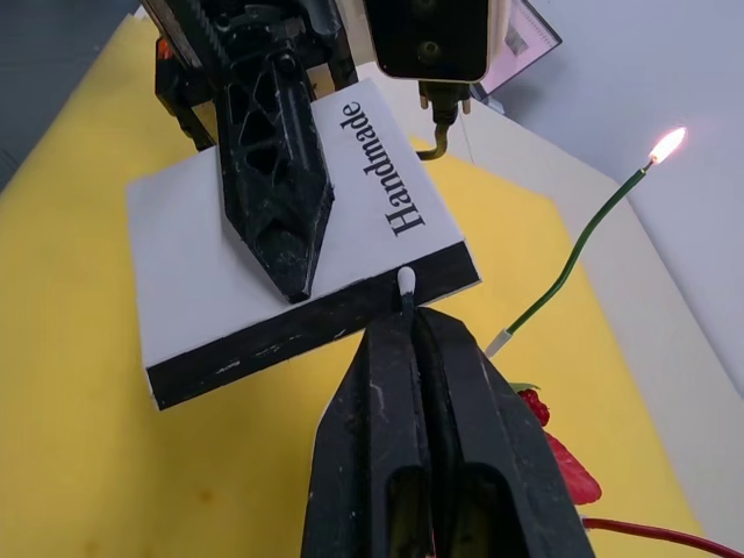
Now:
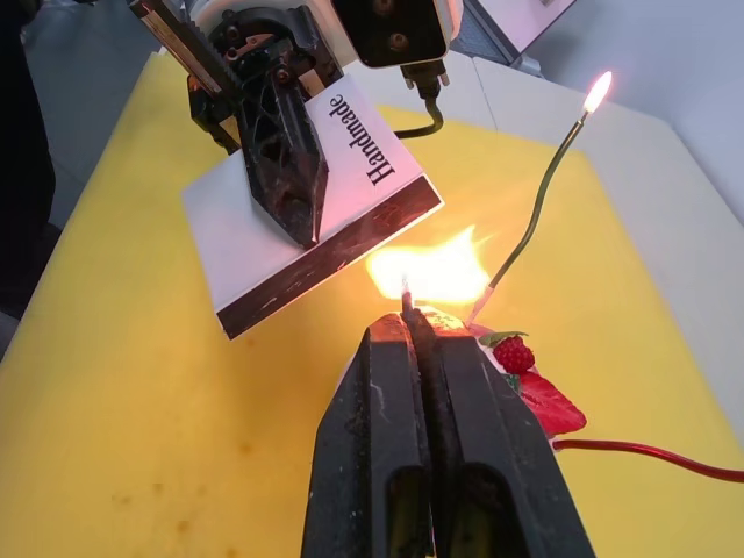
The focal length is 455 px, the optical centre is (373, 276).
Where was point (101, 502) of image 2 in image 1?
out of view
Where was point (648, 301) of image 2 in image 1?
[602, 361]
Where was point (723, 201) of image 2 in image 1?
[661, 266]
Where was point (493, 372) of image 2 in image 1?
on the gripper
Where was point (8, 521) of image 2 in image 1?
out of view
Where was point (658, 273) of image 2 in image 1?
[611, 332]
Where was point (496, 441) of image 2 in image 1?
on the gripper
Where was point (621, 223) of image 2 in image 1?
[580, 278]
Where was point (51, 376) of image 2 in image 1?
out of view
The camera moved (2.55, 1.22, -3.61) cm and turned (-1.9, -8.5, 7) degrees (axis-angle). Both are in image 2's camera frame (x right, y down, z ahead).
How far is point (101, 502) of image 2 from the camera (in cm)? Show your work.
Same point in image 1: out of view, so can't triangulate
Depth ≈ 19.1 cm
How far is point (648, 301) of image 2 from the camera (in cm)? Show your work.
Same point in image 1: (602, 361)
Lens distortion: small
Corrected for the turn = (602, 361) rotated by (1.9, 8.5, -7) degrees = (701, 317)
Disparity in x = 701 - 648 = 53 px
Pixels from centre = 701 - 373 = 328 px
Depth = (focal length · move right - pixels from centre · move ahead) / disparity = (455 · 2.55 - 328 · (-3.61)) / 53 = (1160.25 - (-1184.08)) / 53 = 2344.33 / 53 = 44.2 cm
